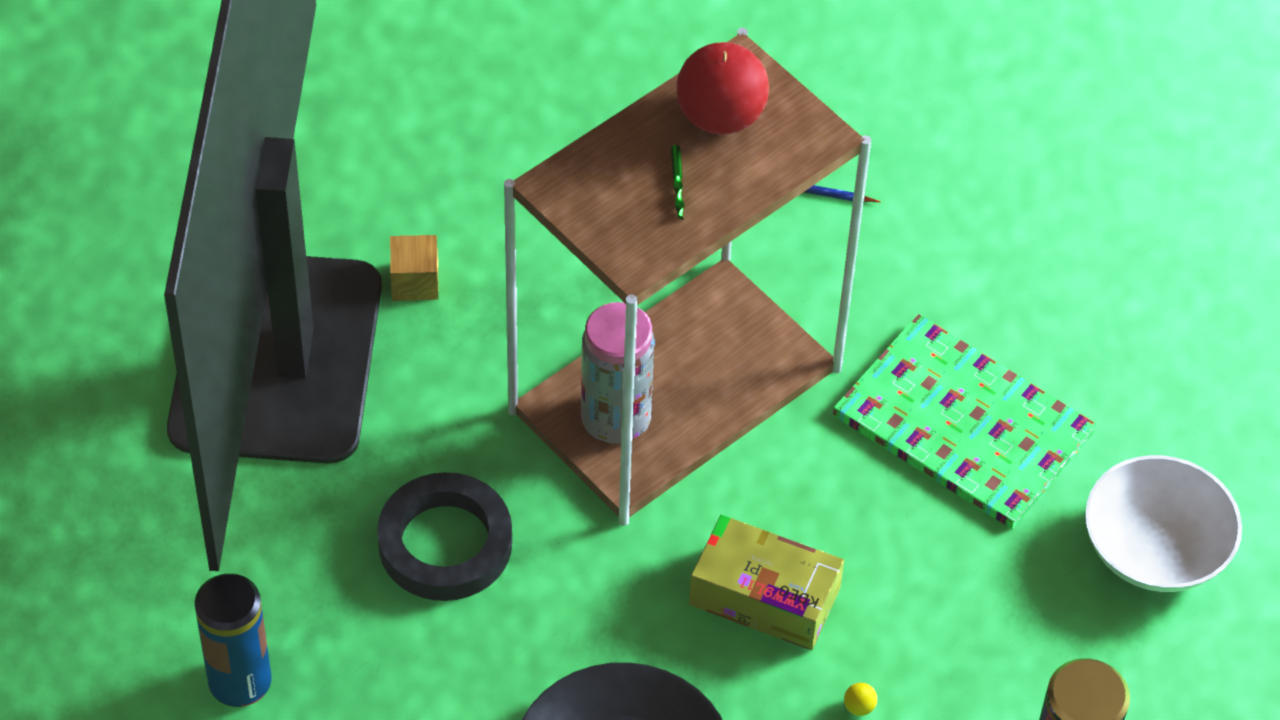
I'd like the distance from the camera to the can located at [233, 639].
A) 25.21 m
B) 11.80 m
C) 5.52 m
D) 2.58 m
-> D
I'd like the distance from the camera to the book located at [965, 420].
A) 2.85 m
B) 4.68 m
-> A
I'd like the distance from the camera to the box located at [766, 582].
A) 1.81 m
B) 1.22 m
C) 2.70 m
-> C
